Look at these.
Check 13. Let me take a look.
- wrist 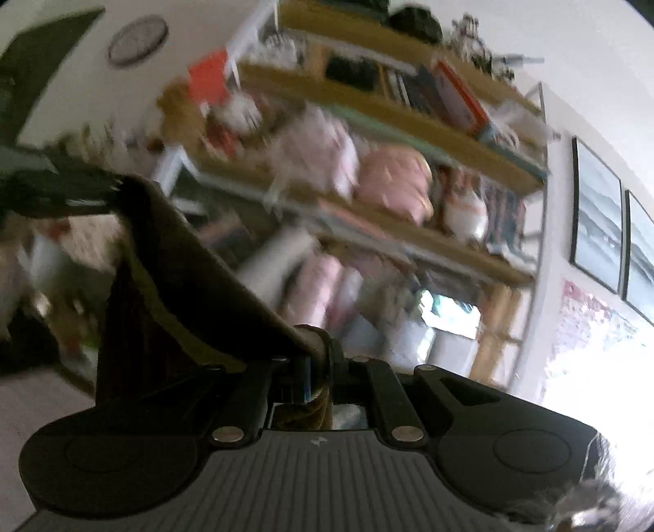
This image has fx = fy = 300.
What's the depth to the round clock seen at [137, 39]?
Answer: 843 millimeters.
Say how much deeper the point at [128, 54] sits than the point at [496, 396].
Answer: 776 millimeters.
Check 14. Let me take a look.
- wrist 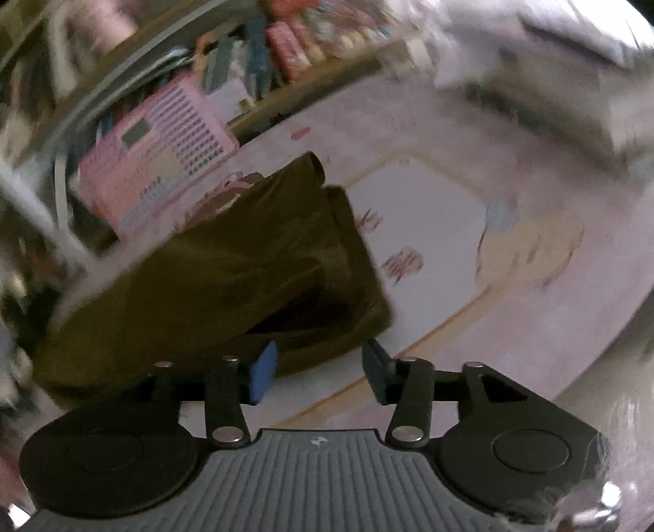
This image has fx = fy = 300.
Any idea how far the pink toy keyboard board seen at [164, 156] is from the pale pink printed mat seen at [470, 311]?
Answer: 578 millimeters.
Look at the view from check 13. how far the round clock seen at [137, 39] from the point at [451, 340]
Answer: 1579 millimeters.
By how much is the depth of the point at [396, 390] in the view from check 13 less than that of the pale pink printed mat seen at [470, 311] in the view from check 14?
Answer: 107 millimeters.
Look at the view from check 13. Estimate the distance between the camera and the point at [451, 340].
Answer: 614 millimeters.
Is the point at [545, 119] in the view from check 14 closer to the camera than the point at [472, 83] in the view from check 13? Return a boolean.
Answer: True
